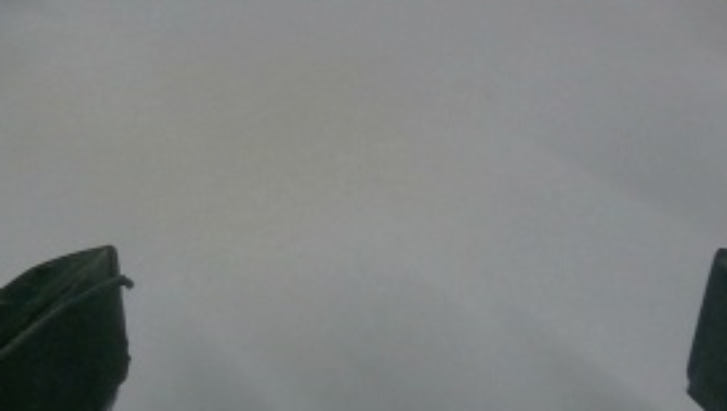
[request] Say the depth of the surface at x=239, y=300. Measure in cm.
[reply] 17.2 centimetres
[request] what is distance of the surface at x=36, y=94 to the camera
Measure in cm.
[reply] 24.9 centimetres
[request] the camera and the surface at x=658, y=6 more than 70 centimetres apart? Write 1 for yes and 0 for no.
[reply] 0
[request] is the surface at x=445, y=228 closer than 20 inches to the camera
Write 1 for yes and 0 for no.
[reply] 1
